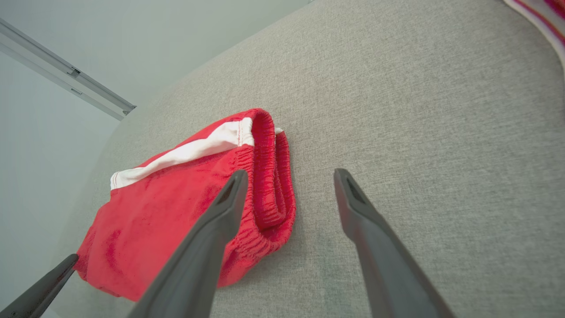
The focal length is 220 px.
In this image, the depth of the garment near <176, 199> is roughly 23 centimeters.
Seen from the camera, the surface at <484, 298> lies at a depth of 11 centimeters.
The actual distance between the surface at <373, 62> and the garment near <176, 199> is close to 24 centimeters.
